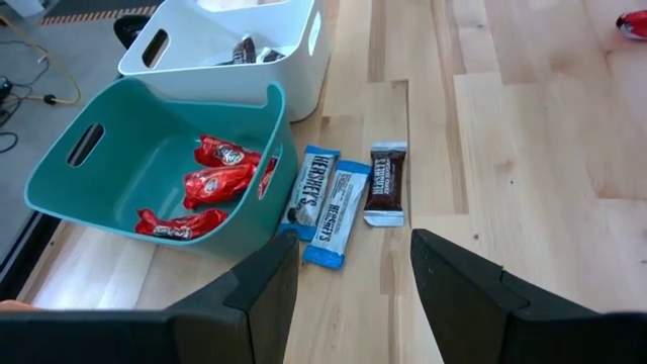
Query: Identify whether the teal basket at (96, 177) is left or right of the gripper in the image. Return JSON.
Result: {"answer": "left"}
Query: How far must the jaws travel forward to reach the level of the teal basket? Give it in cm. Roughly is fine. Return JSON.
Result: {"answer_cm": 20}
